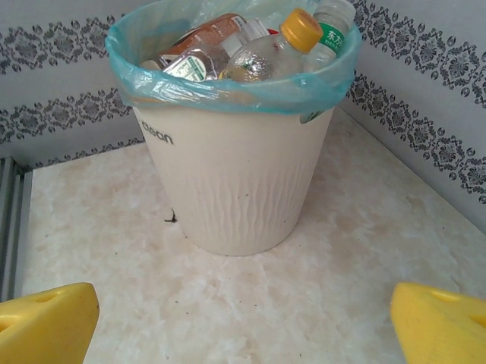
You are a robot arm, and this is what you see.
<question>how far the bin located at (236, 190) from gripper fingers
Answer in centimeters. Reply in plain English.</question>
<answer>From the fingertips, the distance to the bin located at (236, 190) comes to 24.5 cm.</answer>
<question>Quick one: lateral offset from the jaws to the green bag located at (228, 94), in centimeters? Reply in plain English.</question>
<answer>Compared with the fingertips, the green bag located at (228, 94) sits off to the side by 1.1 cm left.</answer>
<question>Check whether the orange cap located at (303, 29) lies right of the TCP.</question>
<answer>Yes.</answer>
<question>What's the along-axis gap between the gripper tips and the orange cap located at (303, 29), in centimeters? Reply in plain English.</question>
<answer>The axial distance from the jaws to the orange cap located at (303, 29) is 18.2 cm.</answer>
<question>Along the line the hand is pointing, how far ahead of the fingertips does the green bag located at (228, 94) lie, in centimeters? Reply in plain English.</question>
<answer>Along the gripper's pointing direction, the green bag located at (228, 94) lies ahead of the fingertips by 17.0 cm.</answer>
